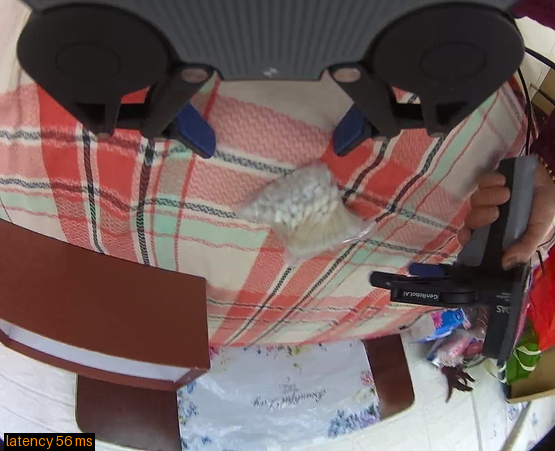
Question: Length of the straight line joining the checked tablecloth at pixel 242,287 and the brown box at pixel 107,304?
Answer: 0.153 m

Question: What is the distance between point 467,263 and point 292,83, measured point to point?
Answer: 0.202 m

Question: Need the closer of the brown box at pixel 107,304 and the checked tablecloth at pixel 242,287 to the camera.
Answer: the brown box

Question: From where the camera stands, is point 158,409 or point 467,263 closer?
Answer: point 467,263

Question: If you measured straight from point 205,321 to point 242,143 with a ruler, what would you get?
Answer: 0.178 m

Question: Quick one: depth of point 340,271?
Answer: 0.291 m

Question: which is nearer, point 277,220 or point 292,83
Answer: point 292,83

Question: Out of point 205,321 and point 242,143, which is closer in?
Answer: point 242,143

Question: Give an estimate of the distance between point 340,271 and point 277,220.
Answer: 0.151 m

